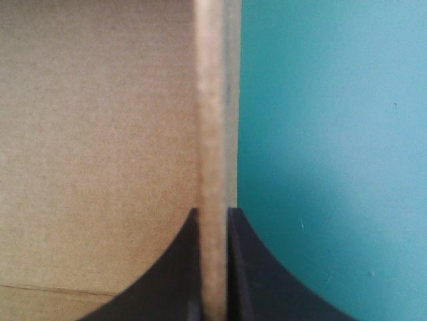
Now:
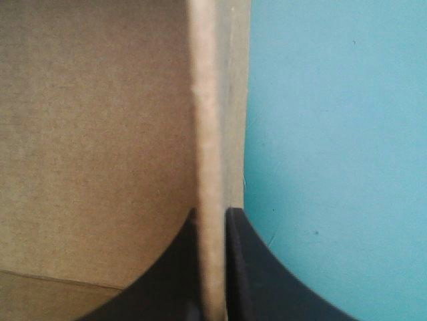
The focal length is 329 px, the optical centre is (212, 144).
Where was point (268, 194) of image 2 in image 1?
[318, 231]
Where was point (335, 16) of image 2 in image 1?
[370, 80]
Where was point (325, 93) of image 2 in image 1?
[366, 143]
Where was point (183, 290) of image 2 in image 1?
on the gripper
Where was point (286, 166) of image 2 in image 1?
[333, 207]
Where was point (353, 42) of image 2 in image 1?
[388, 100]
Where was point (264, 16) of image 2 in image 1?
[309, 85]
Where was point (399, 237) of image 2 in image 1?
out of view
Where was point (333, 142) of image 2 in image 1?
[376, 185]
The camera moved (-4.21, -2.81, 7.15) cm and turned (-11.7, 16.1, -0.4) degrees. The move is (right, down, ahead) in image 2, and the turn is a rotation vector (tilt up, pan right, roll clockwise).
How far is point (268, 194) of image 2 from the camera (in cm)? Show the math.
Same point in image 1: (318, 231)
Lens distortion: small
Without the rotation = (318, 231) rotated by (11.7, -16.1, 0.4) degrees = (220, 159)
Disparity in x = 220 - 268 = -48 px
Pixels from centre = 220 - 212 = 8 px
Depth = (focal length * move right - pixels from centre * move ahead) / disparity = (329 * (-4.21) - 8 * 7.15) / (-48) = (-1385.09 - 57.2) / (-48) = -1442.29 / (-48) = 30.0 cm
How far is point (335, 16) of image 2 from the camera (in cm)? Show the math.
Same point in image 1: (370, 80)
Lens distortion: small
Without the rotation = (370, 80) rotated by (11.7, -16.1, 0.4) degrees = (274, 16)
Disparity in x = 274 - 335 = -61 px
Pixels from centre = 274 - 212 = 62 px
Depth = (focal length * move right - pixels from centre * move ahead) / disparity = (329 * (-4.21) - 62 * 7.15) / (-61) = (-1385.09 - 443.3) / (-61) = -1828.39 / (-61) = 30.0 cm
